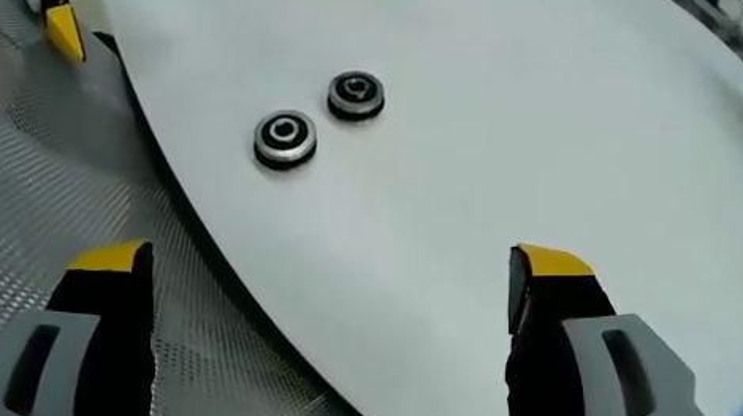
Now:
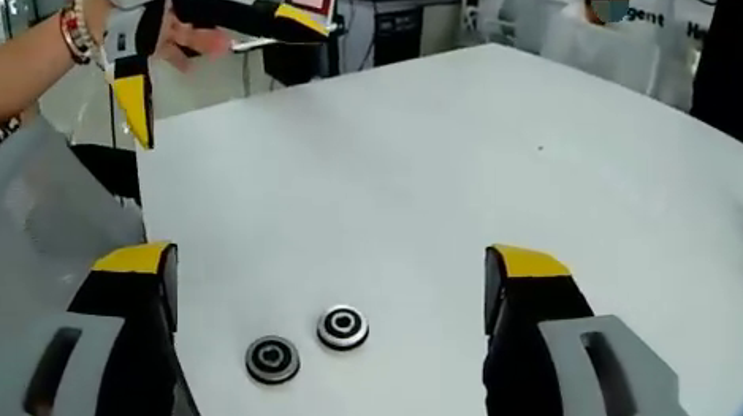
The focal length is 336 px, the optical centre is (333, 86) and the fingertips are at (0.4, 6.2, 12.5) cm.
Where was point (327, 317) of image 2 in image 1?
[338, 82]
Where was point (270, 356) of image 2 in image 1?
[282, 131]
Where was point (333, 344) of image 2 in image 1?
[348, 112]
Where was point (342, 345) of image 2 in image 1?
[359, 113]
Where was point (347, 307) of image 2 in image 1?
[359, 71]
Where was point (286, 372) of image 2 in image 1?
[302, 149]
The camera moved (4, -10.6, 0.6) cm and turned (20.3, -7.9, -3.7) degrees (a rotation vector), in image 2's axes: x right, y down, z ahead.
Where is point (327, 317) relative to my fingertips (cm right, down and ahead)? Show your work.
Match in image 1: (338, 82)
Lens distortion: too large to triangulate
Estimated depth: about 23.4 cm
Right of the camera: about -0.5 cm
Down from the camera: about 19.5 cm
From the fingertips = (right, down, depth) - fingertips = (-0.5, 19.5, 23.4) - (0.4, 6.2, 12.5) = (-0.9, 13.3, 10.9) cm
Between the fingers? no
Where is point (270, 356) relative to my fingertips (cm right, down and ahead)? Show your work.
Match in image 1: (282, 131)
Lens distortion: too large to triangulate
Estimated depth: about 19.5 cm
Right of the camera: about -4.9 cm
Down from the camera: about 21.1 cm
From the fingertips = (right, down, depth) - fingertips = (-4.9, 21.1, 19.5) - (0.4, 6.2, 12.5) = (-5.3, 14.9, 7.0) cm
Between the fingers? no
